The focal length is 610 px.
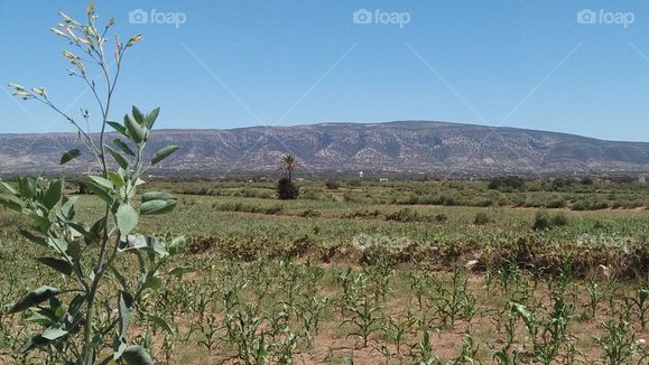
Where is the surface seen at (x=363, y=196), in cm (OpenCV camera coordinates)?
(369, 134, 5672)

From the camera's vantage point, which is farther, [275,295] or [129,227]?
[275,295]

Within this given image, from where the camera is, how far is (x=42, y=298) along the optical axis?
4.98 ft

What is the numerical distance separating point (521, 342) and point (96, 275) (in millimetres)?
5834

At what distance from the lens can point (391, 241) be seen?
1394cm

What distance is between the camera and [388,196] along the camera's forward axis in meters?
55.9

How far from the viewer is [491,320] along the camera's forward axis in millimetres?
7476

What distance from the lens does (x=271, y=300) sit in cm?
898

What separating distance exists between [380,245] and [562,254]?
170 inches

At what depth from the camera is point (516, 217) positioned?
31.4 metres

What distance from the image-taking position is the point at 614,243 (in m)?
10.4

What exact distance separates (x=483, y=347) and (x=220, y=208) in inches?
1463

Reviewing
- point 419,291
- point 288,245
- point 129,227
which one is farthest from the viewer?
point 288,245

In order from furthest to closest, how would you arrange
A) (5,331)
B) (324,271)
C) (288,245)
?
(288,245), (324,271), (5,331)

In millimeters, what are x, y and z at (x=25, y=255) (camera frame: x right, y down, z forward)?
(-7157, 1779, 15051)

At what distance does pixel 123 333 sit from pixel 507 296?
26.8ft

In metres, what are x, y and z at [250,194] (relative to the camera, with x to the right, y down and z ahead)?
(-6.98, 1.17, 58.74)

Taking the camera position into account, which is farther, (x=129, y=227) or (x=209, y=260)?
(x=209, y=260)

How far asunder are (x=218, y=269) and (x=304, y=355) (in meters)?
5.94

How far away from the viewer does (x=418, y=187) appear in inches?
2938

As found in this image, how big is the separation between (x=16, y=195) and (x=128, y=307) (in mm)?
383

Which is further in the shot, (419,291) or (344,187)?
(344,187)

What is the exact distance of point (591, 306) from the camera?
7.61m
